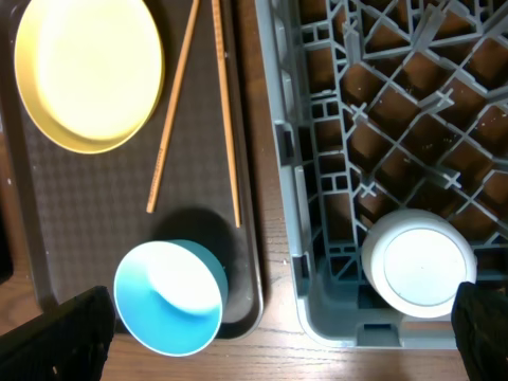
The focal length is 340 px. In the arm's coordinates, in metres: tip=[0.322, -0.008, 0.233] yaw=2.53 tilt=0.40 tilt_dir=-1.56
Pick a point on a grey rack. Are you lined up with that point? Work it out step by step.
Grey rack: pixel (504, 61)
Where the gripper would land: (338, 200)
Offset right in the picture ≈ 0.131 m
Offset up in the picture ≈ 0.118 m
Picture right, in the arm's axes = (cos(yaw), sin(yaw)) = (cos(2.53), sin(2.53)) = (-0.819, 0.574)
Picture up, in the arm's axes = (-sin(yaw), cos(yaw)) = (-0.574, -0.819)
Move = offset right × picture right + offset up × picture up = 0.131 × (-0.819, 0.574) + 0.118 × (-0.574, -0.819) = (-0.175, -0.021) m
New position = tip + move = (0.322, -0.008) + (-0.175, -0.021) = (0.147, -0.029) m
Length of the move = √((-0.175)² + (-0.021)²) = 0.176 m
Lined up (within 0.02 m)? 0.176 ≥ 0.02, so no
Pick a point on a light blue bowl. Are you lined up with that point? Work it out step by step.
Light blue bowl: pixel (175, 328)
Where the gripper would land: (338, 200)
Offset right in the picture ≈ -0.167 m
Offset up in the picture ≈ -0.142 m
Picture right, in the arm's axes = (cos(yaw), sin(yaw)) = (cos(2.53), sin(2.53)) = (-0.819, 0.574)
Picture up, in the arm's axes = (-sin(yaw), cos(yaw)) = (-0.574, -0.819)
Move = offset right × picture right + offset up × picture up = -0.167 × (-0.819, 0.574) + (-0.142) × (-0.574, -0.819) = (0.218, 0.020) m
New position = tip + move = (0.322, -0.008) + (0.218, 0.020) = (0.540, 0.012) m
Length of the move = √(0.218² + 0.020²) = 0.219 m
Lined up (within 0.02 m)? 0.219 ≥ 0.02, so no
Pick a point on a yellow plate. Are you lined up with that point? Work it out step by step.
Yellow plate: pixel (87, 56)
Where the gripper would land: (338, 200)
Offset right in the picture ≈ -0.273 m
Offset up in the picture ≈ 0.149 m
Picture right, in the arm's axes = (cos(yaw), sin(yaw)) = (cos(2.53), sin(2.53)) = (-0.819, 0.574)
Picture up, in the arm's axes = (-sin(yaw), cos(yaw)) = (-0.574, -0.819)
Move = offset right × picture right + offset up × picture up = -0.273 × (-0.819, 0.574) + 0.149 × (-0.574, -0.819) = (0.138, -0.279) m
New position = tip + move = (0.322, -0.008) + (0.138, -0.279) = (0.460, -0.287) m
Length of the move = √(0.138² + (-0.279)²) = 0.311 m
Lined up (within 0.02 m)? 0.311 ≥ 0.02, so no
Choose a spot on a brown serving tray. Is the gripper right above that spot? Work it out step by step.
Brown serving tray: pixel (83, 191)
Where the gripper would land: (338, 200)
Offset right in the picture ≈ -0.296 m
Offset up in the picture ≈ 0.000 m
Picture right, in the arm's axes = (cos(yaw), sin(yaw)) = (cos(2.53), sin(2.53)) = (-0.819, 0.574)
Picture up, in the arm's axes = (-sin(yaw), cos(yaw)) = (-0.574, -0.819)
Move = offset right × picture right + offset up × picture up = -0.296 × (-0.819, 0.574) + 0.000 × (-0.574, -0.819) = (0.242, -0.170) m
New position = tip + move = (0.322, -0.008) + (0.242, -0.170) = (0.564, -0.178) m
Length of the move = √(0.242² + (-0.170)²) = 0.296 m
Lined up (within 0.02 m)? 0.296 ≥ 0.02, so no
